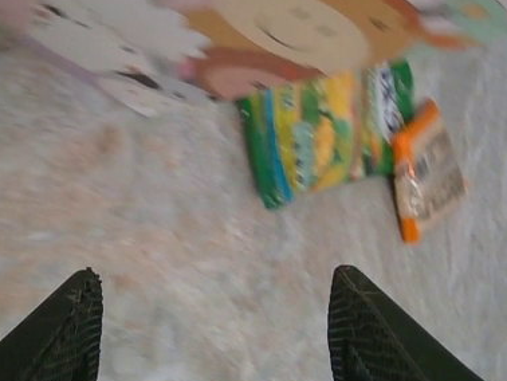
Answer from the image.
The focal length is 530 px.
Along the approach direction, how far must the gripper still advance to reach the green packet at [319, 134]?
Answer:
7.0 inches along the approach axis.
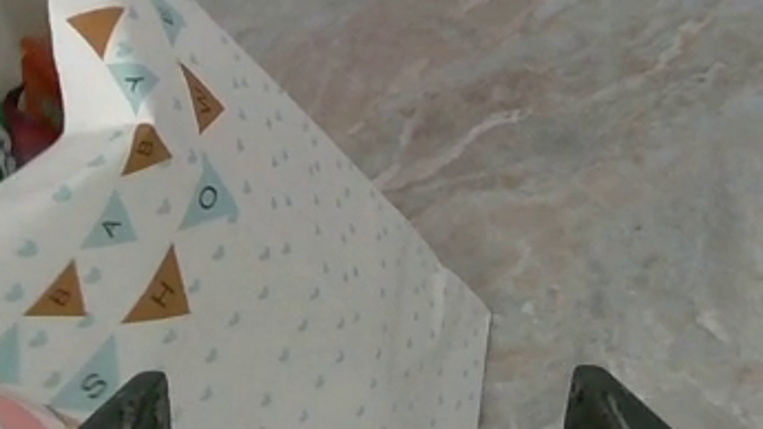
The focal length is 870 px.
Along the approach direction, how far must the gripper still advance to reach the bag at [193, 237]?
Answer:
3.4 inches along the approach axis.
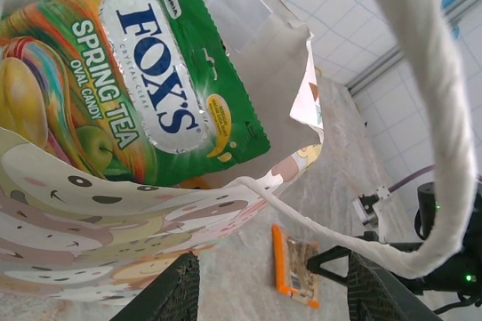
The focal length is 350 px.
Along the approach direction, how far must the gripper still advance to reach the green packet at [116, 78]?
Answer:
4.6 inches along the approach axis.
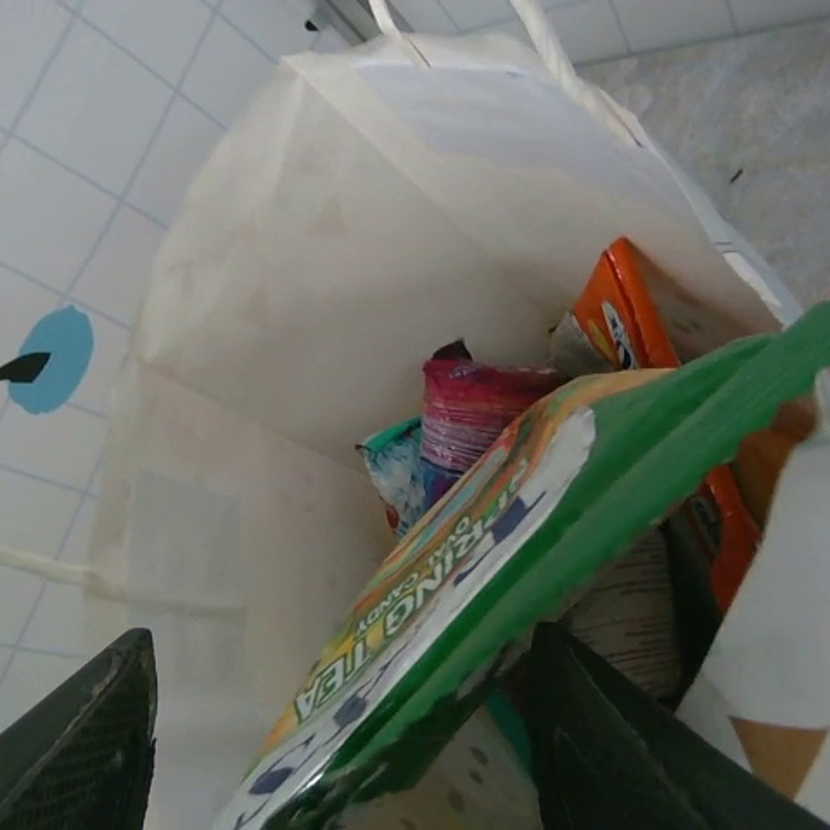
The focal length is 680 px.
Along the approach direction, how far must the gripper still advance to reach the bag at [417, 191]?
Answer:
7.3 inches along the approach axis.
